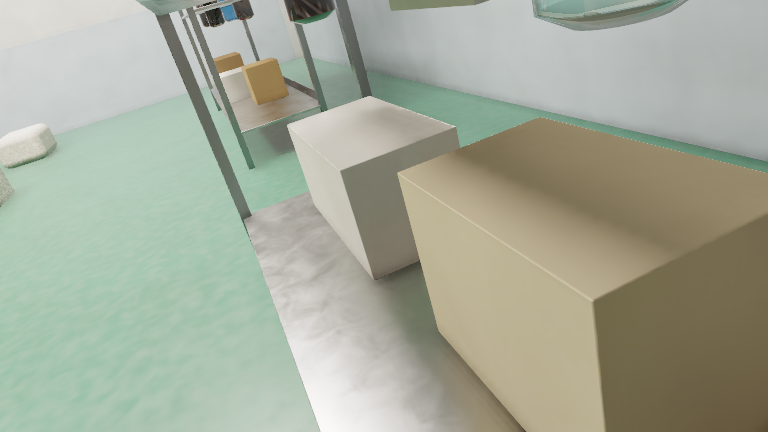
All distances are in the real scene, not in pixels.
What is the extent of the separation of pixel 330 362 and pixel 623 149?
19.77 inches

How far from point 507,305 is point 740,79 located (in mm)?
1213

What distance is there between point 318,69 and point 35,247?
308.8 cm

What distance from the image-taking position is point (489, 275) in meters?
0.500

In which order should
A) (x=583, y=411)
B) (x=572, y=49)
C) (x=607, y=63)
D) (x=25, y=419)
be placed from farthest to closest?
1. (x=572, y=49)
2. (x=607, y=63)
3. (x=25, y=419)
4. (x=583, y=411)

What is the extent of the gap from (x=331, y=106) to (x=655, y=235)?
296.0cm

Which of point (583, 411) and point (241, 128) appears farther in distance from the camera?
point (241, 128)

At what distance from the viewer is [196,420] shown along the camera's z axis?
1.008m

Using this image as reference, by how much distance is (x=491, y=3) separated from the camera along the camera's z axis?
7.131ft

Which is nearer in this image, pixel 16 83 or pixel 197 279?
pixel 197 279

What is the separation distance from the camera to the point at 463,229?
20.38 inches

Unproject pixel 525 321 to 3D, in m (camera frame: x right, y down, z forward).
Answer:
(0.127, 0.095, 0.463)

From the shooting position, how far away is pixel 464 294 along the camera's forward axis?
1.940 ft

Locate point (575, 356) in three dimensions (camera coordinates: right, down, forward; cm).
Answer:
(14.9, 10.9, 40.1)

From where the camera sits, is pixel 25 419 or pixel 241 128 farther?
pixel 241 128

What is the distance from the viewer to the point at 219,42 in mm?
5642

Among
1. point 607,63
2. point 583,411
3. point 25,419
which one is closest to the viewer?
point 583,411

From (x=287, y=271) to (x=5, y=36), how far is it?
18.096ft

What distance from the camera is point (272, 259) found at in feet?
3.731

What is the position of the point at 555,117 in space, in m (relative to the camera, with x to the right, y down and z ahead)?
(0.671, -0.385, 2.016)

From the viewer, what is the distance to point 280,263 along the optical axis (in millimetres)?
1111

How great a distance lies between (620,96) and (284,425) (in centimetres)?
145.2

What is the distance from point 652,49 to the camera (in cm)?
151.5
